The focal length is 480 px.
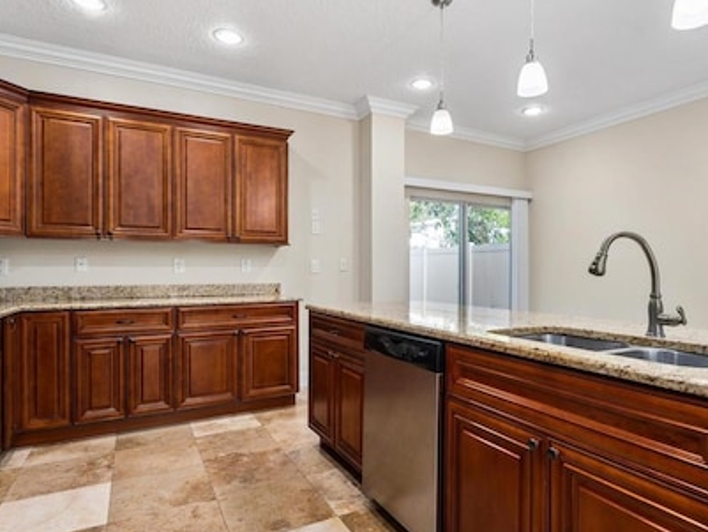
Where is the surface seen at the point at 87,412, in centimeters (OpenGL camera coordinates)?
(-174, -97, -325)

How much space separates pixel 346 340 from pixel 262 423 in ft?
4.67

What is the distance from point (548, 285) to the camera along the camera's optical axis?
216 inches

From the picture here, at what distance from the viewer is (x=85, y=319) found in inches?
127

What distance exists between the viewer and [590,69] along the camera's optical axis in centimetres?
374

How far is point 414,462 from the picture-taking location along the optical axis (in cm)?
190

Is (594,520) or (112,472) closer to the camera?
(594,520)

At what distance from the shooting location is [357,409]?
8.00 ft

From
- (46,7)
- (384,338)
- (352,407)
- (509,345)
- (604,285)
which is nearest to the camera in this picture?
(509,345)

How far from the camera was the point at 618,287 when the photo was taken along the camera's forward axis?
4.69 m

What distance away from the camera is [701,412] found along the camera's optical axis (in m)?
0.95

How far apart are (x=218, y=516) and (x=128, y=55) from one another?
3264mm

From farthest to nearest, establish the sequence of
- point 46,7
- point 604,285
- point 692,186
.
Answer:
point 604,285 → point 692,186 → point 46,7

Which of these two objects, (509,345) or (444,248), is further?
(444,248)

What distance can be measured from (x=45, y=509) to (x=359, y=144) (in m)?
3.72

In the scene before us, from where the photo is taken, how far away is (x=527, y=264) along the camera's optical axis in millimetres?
5716

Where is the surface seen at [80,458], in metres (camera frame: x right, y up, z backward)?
(-1.63, -1.16, -2.95)

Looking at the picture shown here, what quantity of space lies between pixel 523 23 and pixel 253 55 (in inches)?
76.3

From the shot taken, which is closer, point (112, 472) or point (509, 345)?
point (509, 345)

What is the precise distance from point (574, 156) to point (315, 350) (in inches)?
154

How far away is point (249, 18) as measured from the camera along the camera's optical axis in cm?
313

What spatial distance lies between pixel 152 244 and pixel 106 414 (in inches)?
52.8

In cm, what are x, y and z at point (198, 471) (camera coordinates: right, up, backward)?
(-86, -116, -273)
